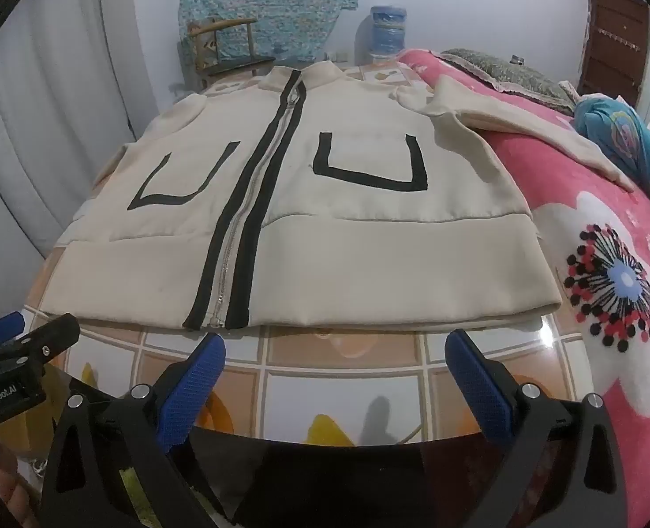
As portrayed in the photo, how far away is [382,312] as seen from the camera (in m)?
0.166

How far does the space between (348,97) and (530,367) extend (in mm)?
470

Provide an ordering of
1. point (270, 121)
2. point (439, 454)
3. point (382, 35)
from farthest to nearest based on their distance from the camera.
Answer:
point (382, 35) > point (270, 121) > point (439, 454)

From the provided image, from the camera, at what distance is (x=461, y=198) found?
22.1cm

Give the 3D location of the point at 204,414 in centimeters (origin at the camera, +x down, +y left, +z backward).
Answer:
(9.3, 7.5, -13.8)

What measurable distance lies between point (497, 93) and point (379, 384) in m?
0.642

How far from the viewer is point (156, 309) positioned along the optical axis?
173 mm

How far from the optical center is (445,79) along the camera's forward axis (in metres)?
0.361

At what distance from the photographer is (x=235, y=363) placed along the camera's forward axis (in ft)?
0.521

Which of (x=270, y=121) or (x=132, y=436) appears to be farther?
(x=270, y=121)

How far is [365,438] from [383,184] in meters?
0.214

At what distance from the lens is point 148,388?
0.064 meters

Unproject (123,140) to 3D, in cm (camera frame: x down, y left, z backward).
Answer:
(-78.8, 131.1, -126.4)

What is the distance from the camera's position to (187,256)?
202 mm

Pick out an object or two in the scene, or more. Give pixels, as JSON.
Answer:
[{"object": "pink flowered blanket", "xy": [608, 277]}]

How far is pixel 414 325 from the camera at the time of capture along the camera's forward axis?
162 mm

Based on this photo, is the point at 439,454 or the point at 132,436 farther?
the point at 439,454

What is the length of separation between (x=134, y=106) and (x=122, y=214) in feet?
5.985
